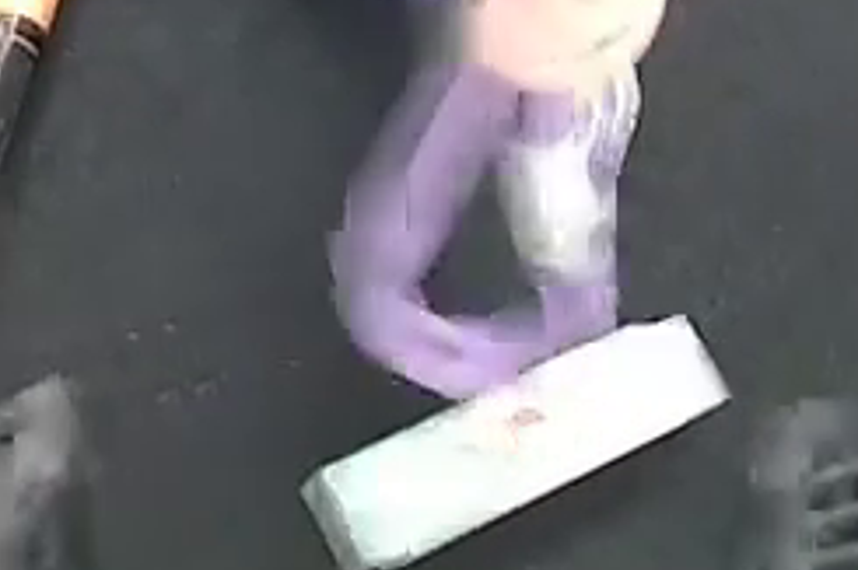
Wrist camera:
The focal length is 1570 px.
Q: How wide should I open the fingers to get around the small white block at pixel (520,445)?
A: 0.017 metres
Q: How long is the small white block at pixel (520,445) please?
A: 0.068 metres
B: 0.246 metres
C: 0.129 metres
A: A
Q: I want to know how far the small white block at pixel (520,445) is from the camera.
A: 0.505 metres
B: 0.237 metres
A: B
